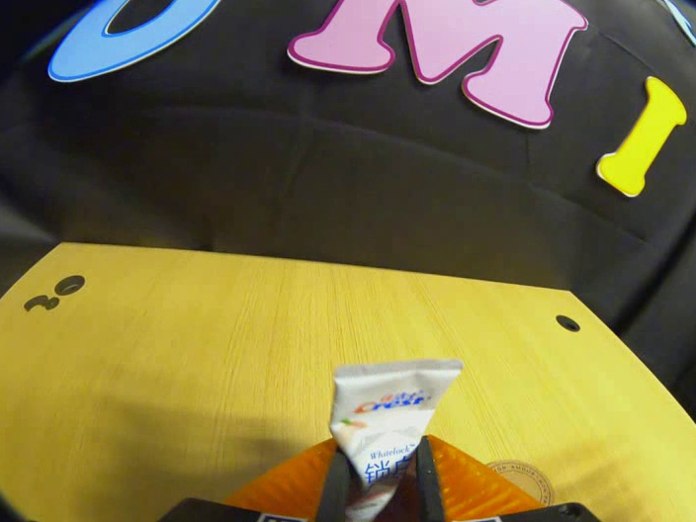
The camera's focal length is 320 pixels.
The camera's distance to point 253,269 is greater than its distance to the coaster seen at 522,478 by 26.9 centimeters.
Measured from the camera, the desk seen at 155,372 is 24.8 centimeters away.
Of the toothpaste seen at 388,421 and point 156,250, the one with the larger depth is point 156,250.
